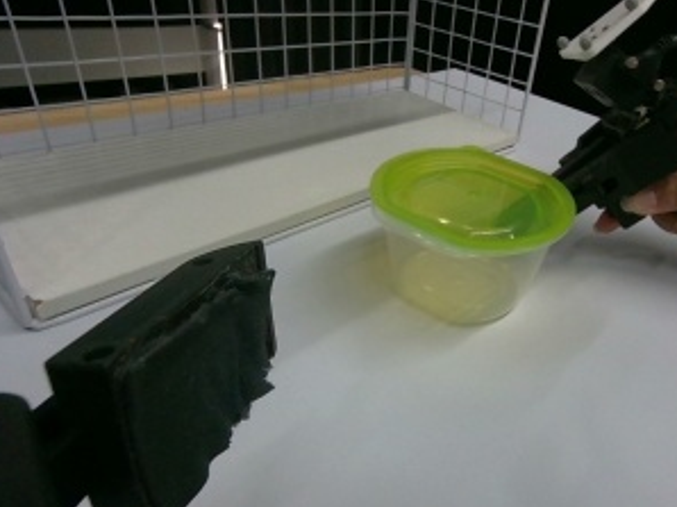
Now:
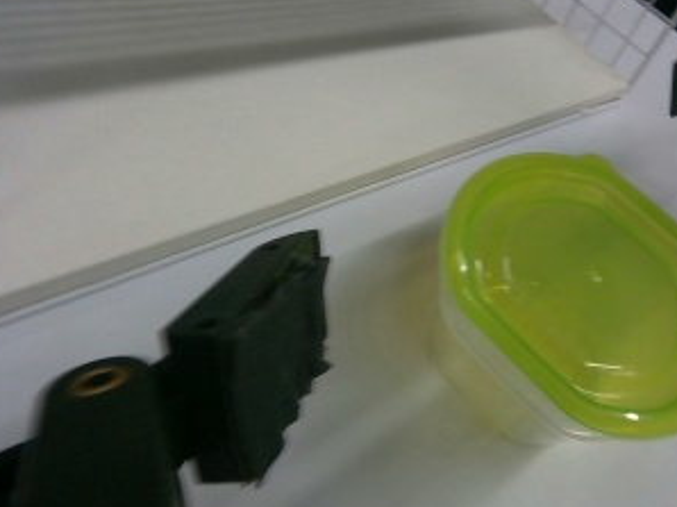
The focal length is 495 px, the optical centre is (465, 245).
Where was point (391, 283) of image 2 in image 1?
[357, 261]
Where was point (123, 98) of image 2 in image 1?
[161, 188]
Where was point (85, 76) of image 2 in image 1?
[135, 181]
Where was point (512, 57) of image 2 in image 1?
[424, 132]
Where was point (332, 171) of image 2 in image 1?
[304, 204]
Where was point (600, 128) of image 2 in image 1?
hidden
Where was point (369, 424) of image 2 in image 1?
[352, 329]
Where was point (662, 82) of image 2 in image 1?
[550, 133]
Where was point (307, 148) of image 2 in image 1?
[285, 196]
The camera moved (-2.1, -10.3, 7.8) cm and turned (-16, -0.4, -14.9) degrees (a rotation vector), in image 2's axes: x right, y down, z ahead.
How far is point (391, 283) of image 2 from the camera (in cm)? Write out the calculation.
Match in image 1: (357, 261)
Lens distortion: small
Corrected for the turn = (357, 261) rotated by (16, 0.4, 14.9) degrees = (374, 92)
Disparity in y = 92 - 283 = -191 px
Pixels from centre = 92 - 245 = -153 px
Depth = (focal length * move down - pixels from centre * move ahead) / disparity = (495 * (-10.3) - (-153) * 7.8) / (-191) = (-5098.5 - (-1193.4)) / (-191) = -3905.1 / (-191) = 20.4 cm
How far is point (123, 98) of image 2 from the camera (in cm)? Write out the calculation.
Match in image 1: (161, 188)
Lens distortion: small
Corrected for the turn = (161, 188) rotated by (16, 0.4, 14.9) degrees = (182, -45)
Disparity in y = -45 - 98 = -143 px
Pixels from centre = -45 - 245 = -290 px
Depth = (focal length * move down - pixels from centre * move ahead) / disparity = (495 * (-10.3) - (-290) * 7.8) / (-143) = (-5098.5 - (-2262)) / (-143) = -2836.5 / (-143) = 19.8 cm
